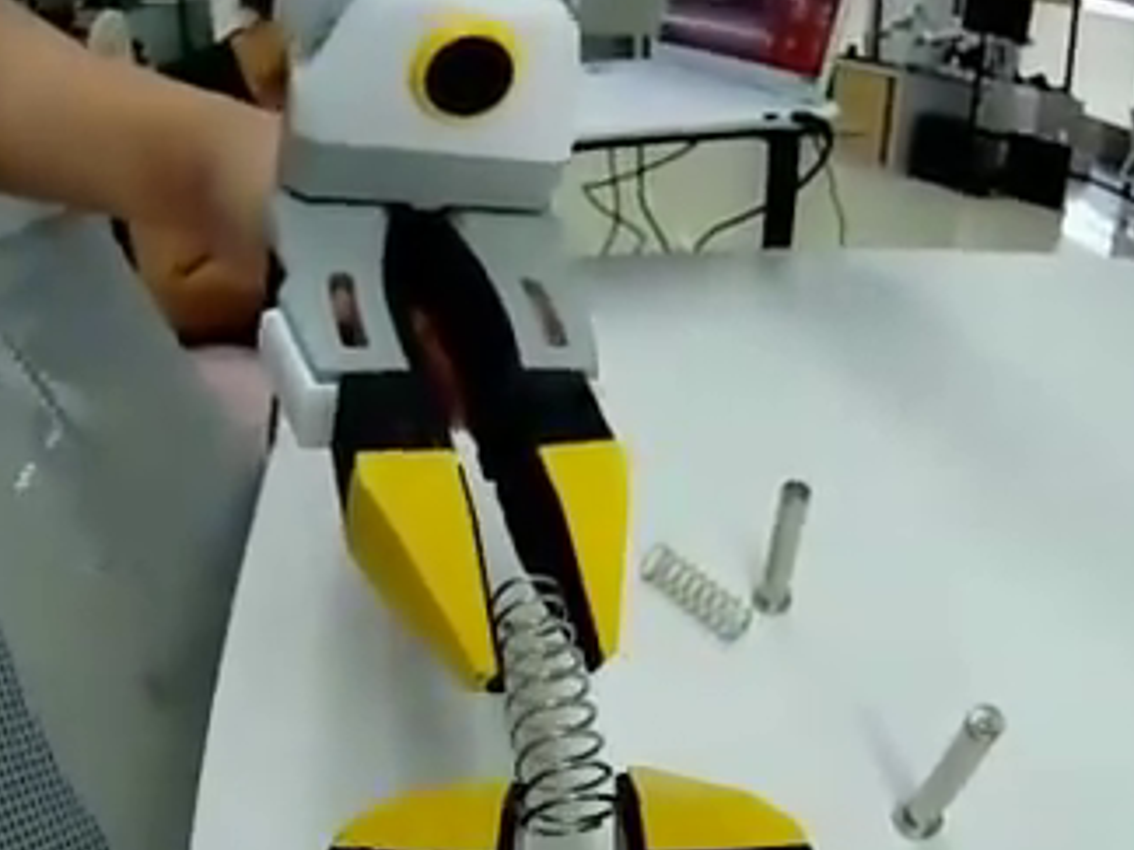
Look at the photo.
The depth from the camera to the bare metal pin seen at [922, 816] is 19 cm.
